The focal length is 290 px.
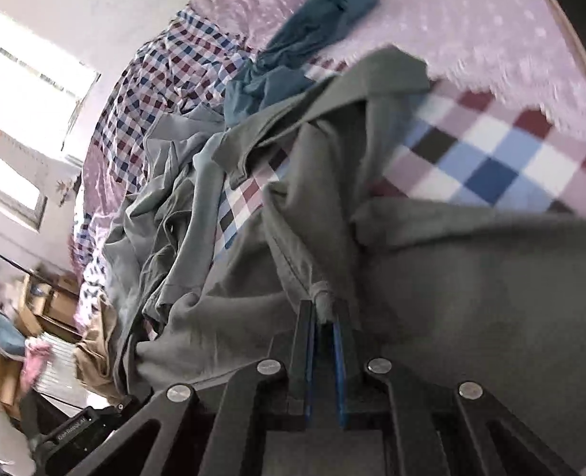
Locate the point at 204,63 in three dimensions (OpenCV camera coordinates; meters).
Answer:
(-0.262, -0.488, 0.703)

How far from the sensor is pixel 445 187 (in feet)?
0.48

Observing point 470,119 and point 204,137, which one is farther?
point 204,137

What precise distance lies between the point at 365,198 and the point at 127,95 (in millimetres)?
909

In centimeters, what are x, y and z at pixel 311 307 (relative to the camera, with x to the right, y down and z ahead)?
(0.7, 2.7, 11.2)

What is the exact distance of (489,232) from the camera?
113mm

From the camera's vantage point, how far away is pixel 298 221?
0.17 meters

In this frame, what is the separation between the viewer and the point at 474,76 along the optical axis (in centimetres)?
15.5

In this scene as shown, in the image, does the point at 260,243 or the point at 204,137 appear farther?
the point at 204,137

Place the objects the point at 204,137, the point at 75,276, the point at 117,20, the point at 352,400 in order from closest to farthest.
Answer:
the point at 352,400 → the point at 204,137 → the point at 117,20 → the point at 75,276

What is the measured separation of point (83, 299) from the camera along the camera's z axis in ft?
2.68

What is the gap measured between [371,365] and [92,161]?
1087 mm

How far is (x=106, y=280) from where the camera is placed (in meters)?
0.57

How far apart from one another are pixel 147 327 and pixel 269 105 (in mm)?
316

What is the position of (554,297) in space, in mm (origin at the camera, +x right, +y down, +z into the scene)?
(105, 25, 82)

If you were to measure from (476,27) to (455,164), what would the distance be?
159 mm

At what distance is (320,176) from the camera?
18.4 centimetres

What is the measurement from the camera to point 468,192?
13.5cm

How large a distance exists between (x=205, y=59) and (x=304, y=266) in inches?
31.70

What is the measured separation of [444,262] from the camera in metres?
0.13

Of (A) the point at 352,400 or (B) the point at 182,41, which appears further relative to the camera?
(B) the point at 182,41

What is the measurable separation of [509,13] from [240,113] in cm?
36.1

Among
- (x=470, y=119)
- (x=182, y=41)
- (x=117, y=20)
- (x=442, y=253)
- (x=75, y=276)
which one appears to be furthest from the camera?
(x=75, y=276)
